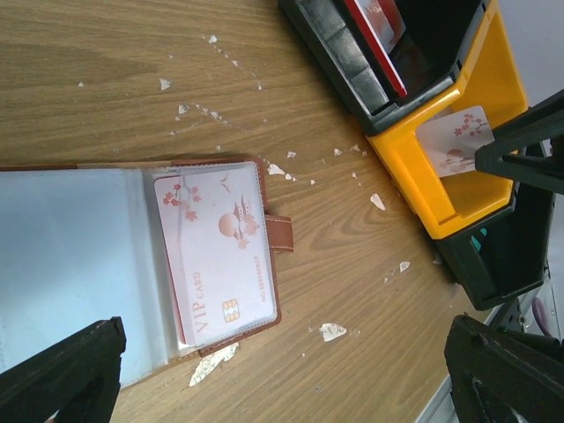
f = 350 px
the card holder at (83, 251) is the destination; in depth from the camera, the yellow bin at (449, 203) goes closer
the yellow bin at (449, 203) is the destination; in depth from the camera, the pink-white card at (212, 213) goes farther
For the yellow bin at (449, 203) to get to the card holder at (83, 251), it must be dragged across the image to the left.
